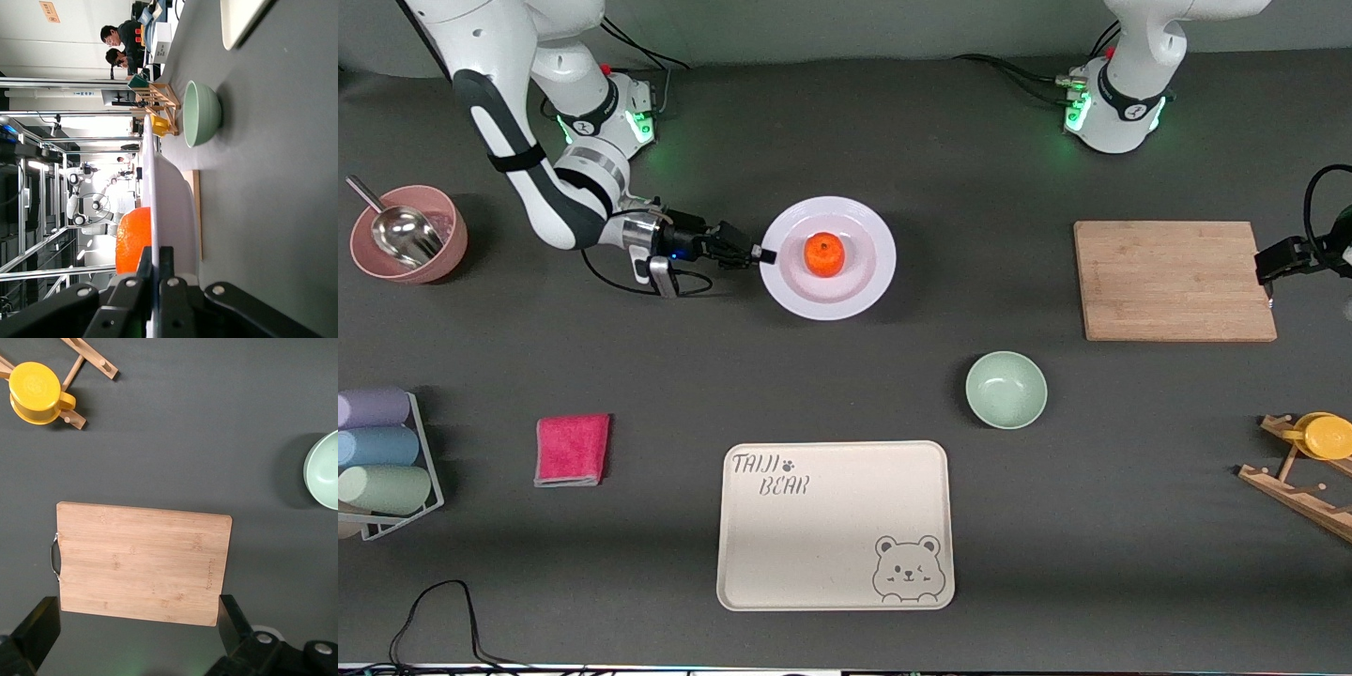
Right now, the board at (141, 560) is thirty-seven centimetres from the gripper tips.
